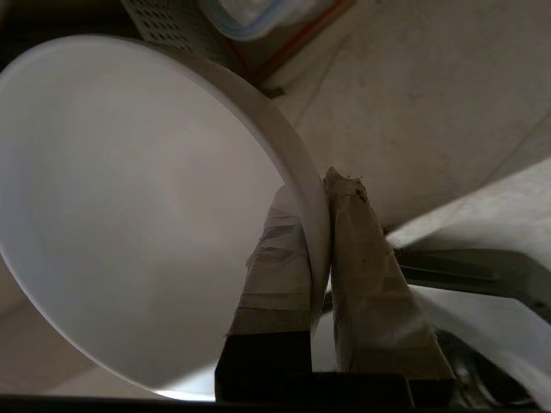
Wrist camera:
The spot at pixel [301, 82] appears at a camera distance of 68.2cm.
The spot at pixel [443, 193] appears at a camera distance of 65.6cm.
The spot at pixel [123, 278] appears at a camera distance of 15.4cm.
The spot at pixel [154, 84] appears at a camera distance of 11.8cm.
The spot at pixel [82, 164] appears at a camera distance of 14.1cm.
